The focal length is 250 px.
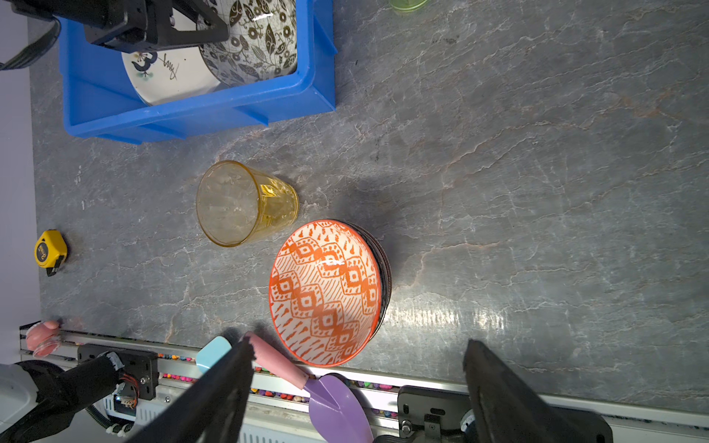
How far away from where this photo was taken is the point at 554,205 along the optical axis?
0.811 feet

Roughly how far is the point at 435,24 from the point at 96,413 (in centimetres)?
79.7

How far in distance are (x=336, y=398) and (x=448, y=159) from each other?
30.4 cm

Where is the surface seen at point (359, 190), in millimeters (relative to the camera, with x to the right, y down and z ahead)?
(1, -27, 308)

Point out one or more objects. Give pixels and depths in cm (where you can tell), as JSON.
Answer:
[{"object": "orange-patterned bowl", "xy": [326, 292], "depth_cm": 26.9}, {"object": "amber tumbler", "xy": [246, 203]}]

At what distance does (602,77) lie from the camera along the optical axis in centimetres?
23.5

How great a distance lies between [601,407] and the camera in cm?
23.7

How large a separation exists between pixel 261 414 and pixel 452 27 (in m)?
0.526

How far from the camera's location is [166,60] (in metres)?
0.351

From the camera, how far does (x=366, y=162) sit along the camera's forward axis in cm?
30.4

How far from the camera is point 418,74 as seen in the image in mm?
285

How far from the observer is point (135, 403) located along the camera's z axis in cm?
41.8

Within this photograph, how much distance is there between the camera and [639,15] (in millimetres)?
226

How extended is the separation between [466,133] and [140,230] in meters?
0.531

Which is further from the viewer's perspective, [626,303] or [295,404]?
[295,404]

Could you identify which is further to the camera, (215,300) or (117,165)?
(117,165)

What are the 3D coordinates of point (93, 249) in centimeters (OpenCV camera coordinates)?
(-50.2, 6.4, 46.9)

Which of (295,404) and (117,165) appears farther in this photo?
(117,165)
